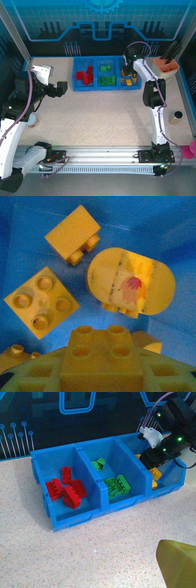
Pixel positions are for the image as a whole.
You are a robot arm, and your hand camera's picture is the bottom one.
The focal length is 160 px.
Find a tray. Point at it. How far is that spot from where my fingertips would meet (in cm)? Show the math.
Where the fingertips would meet: at (76, 548), depth ≈ 9.3 cm
Tray: at (79, 516), depth ≈ 42.9 cm
Forward = object depth − fingertip depth = 42.9 − 9.3 = 33.6 cm
Right of the fingertips ≈ 1.1 cm
Down from the fingertips ≈ 3.8 cm
Total distance = √(forward² + right² + down²) = √(33.6² + 1.1² + 3.8²) = 33.8 cm
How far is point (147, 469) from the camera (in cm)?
48.0
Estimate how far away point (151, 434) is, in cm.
47.7
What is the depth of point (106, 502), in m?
0.438
